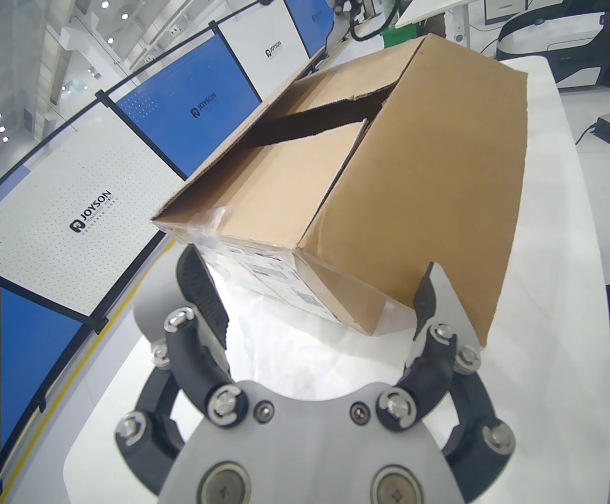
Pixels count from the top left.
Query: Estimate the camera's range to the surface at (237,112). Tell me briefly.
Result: 2.60 m.
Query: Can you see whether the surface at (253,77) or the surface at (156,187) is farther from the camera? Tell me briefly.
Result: Looks like the surface at (253,77).
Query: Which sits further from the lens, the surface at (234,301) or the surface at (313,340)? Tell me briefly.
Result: The surface at (234,301) is more distant.
